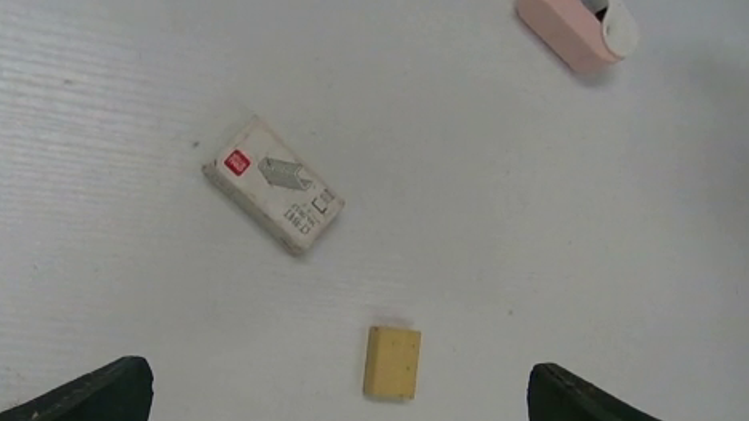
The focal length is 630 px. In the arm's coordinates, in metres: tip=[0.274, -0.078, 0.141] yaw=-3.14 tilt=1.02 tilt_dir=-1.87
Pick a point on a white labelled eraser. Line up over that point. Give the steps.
White labelled eraser: pixel (266, 180)
Going straight down, the gripper lands at: (214, 358)
Offset right in the image: about 0.016 m
Offset up in the image: about 0.074 m
Image right, in the arm's axes = (cos(yaw), sin(yaw)) = (cos(-3.14), sin(-3.14)) = (-1.000, -0.002)
Image up, in the arm's axes = (-sin(yaw), cos(yaw)) = (0.002, -1.000)
Move = offset right * image right + offset up * image up = 0.016 * (-1.000, -0.002) + 0.074 * (0.002, -1.000) = (-0.016, -0.074) m
Target = tip + move = (0.274, -0.078) + (-0.016, -0.074) = (0.258, -0.152) m
Distance to move = sqrt((-0.016)^2 + (-0.074)^2) = 0.076 m
Already lined up (within 0.02 m)? 0.076 >= 0.02, so no
